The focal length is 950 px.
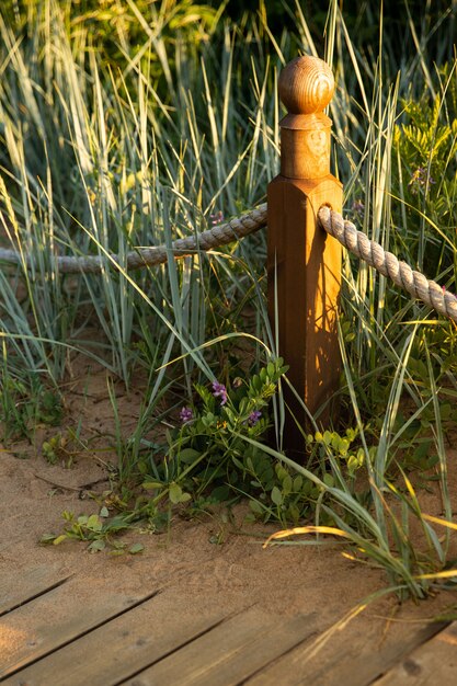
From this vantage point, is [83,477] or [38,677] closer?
[38,677]

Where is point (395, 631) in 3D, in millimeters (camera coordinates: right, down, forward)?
(315, 546, 1795)

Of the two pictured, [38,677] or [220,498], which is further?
[220,498]

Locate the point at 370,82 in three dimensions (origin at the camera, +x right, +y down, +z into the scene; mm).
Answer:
(589, -1076, 3924)

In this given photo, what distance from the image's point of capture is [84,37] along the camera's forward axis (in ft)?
12.6

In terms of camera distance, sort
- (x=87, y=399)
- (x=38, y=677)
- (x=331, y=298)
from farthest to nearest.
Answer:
(x=87, y=399), (x=331, y=298), (x=38, y=677)

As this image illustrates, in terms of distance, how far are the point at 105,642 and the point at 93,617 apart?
0.09 meters

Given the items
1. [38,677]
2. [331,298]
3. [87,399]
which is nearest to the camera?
[38,677]

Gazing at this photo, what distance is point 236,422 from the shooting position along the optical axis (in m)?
2.14

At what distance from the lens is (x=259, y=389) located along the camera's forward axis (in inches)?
84.4

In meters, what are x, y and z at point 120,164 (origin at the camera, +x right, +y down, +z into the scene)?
(-0.37, -0.60, 3.21)

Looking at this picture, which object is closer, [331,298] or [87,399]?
[331,298]

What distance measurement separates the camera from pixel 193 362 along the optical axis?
2.55m

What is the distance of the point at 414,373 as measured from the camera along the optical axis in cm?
218

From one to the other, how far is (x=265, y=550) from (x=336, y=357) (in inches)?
19.2

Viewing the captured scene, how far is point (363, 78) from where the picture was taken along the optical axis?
13.0ft

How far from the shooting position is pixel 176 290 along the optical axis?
2344 millimetres

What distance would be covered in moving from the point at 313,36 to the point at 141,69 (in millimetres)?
797

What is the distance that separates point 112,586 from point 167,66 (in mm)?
2328

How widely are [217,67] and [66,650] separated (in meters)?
2.84

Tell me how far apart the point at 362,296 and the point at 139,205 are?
919mm

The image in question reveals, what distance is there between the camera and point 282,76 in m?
2.01

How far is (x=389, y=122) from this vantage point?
7.39 ft
